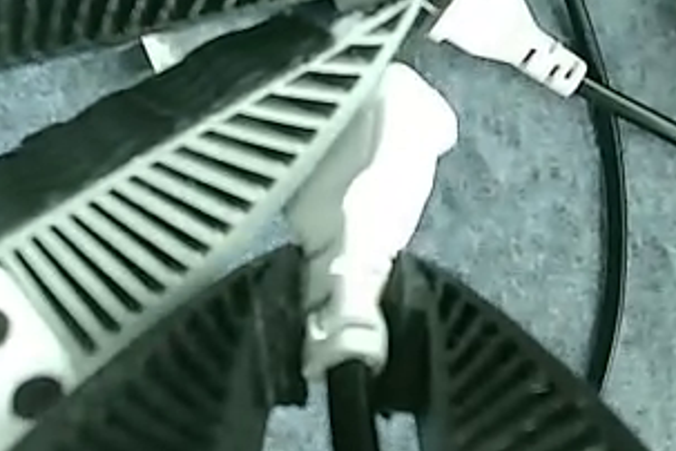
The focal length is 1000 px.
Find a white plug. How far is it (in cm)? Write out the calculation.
Pixel: (391, 130)
Edges: (305, 374), (408, 67)
Size in the image = sqrt((408 - 305)^2 + (374 - 67)^2) = 324 px
Real size ≈ 4.0 cm
Depth = focal length * real size / size in the image = 1000 * 4.0 / 324 = 12.3 cm
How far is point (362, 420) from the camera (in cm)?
10.6
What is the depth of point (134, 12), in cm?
10.9
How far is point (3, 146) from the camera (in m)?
0.230
